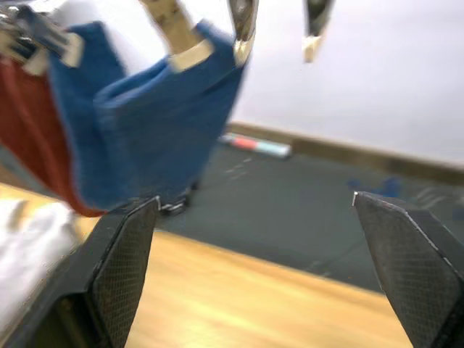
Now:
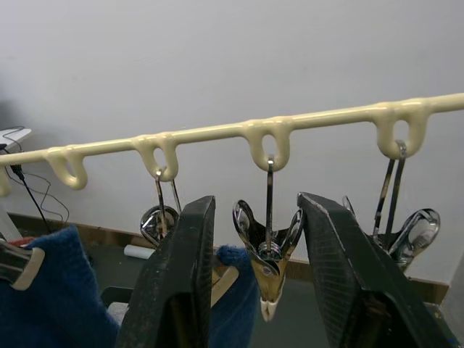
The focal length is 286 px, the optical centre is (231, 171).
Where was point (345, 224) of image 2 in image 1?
on the gripper
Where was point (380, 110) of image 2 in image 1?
out of view
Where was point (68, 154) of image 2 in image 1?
out of view
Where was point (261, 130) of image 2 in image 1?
out of view
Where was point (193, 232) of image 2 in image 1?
on the gripper
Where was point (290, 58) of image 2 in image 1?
out of view
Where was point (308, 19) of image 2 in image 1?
out of view
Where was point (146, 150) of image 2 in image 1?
out of view
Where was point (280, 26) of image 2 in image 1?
out of view
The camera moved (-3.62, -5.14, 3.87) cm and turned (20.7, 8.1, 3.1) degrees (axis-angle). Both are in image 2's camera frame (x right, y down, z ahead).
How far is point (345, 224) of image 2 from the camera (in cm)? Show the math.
Same point in image 1: it moves with the camera, so can't triangulate
Depth ≈ 7.5 cm
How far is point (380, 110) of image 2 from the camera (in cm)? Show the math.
Same point in image 1: out of view, so can't triangulate
Depth ≈ 11.4 cm
